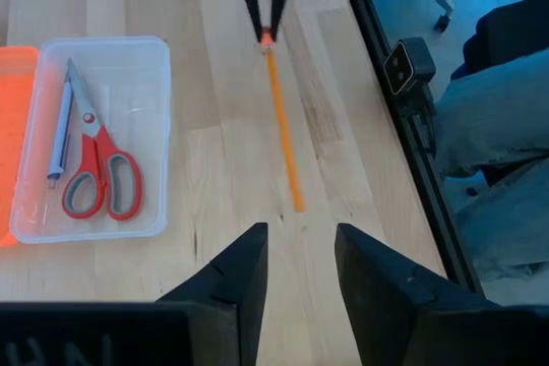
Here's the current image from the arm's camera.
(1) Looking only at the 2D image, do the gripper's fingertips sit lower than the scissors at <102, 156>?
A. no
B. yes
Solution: B. yes
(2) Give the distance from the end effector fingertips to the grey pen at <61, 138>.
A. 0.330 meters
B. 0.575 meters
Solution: A. 0.330 meters
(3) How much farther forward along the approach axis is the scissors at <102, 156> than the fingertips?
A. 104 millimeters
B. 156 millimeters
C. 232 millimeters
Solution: C. 232 millimeters
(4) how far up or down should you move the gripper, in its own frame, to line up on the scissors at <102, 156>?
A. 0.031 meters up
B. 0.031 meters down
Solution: B. 0.031 meters down
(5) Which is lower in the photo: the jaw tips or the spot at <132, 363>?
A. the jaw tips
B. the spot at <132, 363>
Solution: B. the spot at <132, 363>
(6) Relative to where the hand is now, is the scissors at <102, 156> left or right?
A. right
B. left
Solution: B. left
